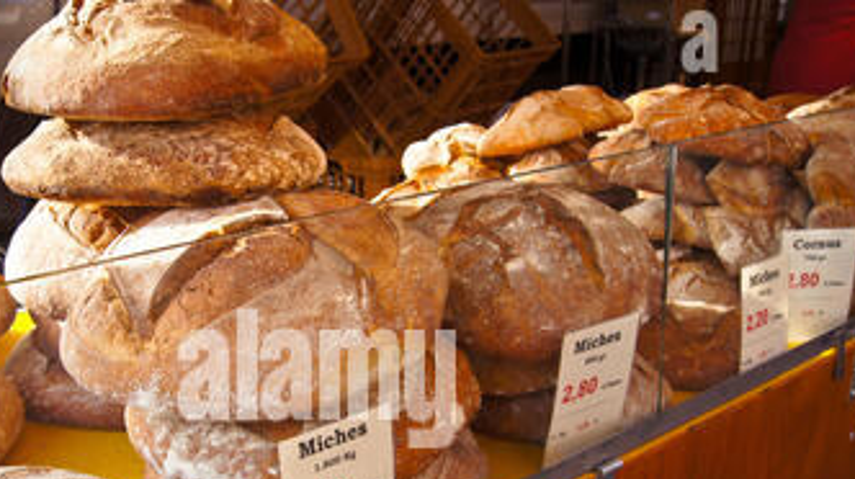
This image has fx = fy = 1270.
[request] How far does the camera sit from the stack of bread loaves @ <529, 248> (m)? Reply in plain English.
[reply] Around 1.31 m.
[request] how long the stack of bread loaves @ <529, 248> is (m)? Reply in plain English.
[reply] Looks like 0.35 m.
